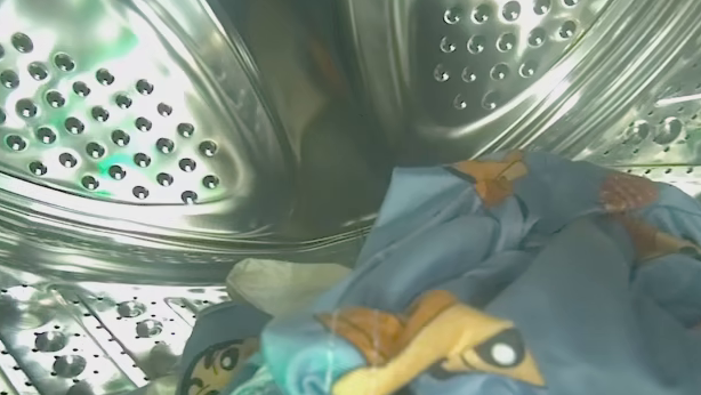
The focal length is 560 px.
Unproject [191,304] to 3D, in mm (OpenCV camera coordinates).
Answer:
(-93, 63, 325)

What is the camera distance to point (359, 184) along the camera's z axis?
34.5cm

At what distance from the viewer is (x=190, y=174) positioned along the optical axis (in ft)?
1.074

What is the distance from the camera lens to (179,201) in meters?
0.334

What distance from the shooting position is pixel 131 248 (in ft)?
1.095

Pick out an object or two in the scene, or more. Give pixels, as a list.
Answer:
- clothes [550,364]

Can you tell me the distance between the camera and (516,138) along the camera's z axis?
320 mm

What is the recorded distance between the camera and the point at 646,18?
27.8cm

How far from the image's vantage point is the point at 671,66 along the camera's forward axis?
0.918 ft

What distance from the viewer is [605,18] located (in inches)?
11.14

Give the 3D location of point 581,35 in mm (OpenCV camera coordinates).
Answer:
(119, -83, 291)
